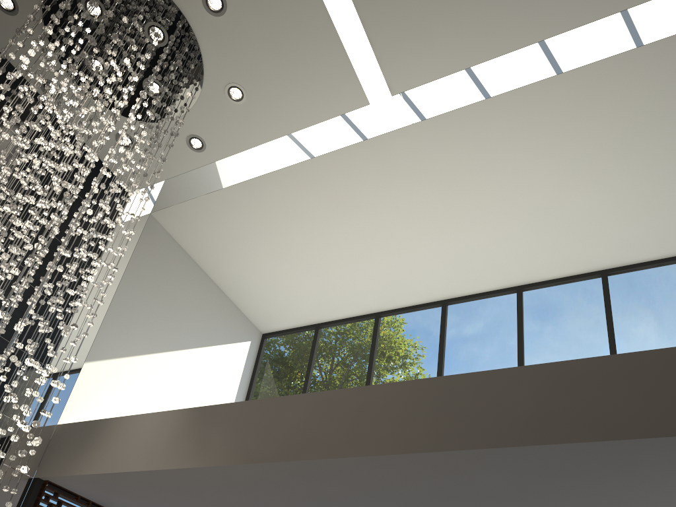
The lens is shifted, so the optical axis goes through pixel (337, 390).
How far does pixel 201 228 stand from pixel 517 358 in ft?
12.3

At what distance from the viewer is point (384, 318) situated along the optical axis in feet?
23.4

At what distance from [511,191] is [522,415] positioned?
3125mm

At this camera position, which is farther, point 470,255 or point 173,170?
point 470,255

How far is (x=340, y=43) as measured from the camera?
441 cm

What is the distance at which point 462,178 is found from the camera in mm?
5308

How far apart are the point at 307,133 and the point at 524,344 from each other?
9.95 feet

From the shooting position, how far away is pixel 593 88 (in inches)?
174

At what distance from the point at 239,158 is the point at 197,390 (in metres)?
2.62

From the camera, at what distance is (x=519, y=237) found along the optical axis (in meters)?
5.82

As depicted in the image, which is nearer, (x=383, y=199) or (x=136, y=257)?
(x=383, y=199)

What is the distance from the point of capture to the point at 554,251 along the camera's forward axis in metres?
5.90

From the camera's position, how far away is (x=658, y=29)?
4.01m

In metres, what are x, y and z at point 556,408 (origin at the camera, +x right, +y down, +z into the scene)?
(1.15, 0.09, 2.98)

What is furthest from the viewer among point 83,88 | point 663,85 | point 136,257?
point 136,257

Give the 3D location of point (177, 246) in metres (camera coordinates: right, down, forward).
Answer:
(-1.87, -1.67, 6.62)

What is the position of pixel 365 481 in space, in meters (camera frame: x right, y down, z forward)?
(0.18, 0.59, 3.70)

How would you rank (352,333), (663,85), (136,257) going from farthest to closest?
1. (352,333)
2. (136,257)
3. (663,85)

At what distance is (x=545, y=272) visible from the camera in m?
6.19

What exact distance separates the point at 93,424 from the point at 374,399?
8.42 ft

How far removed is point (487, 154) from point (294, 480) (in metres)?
3.37

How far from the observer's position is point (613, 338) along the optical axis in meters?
5.56
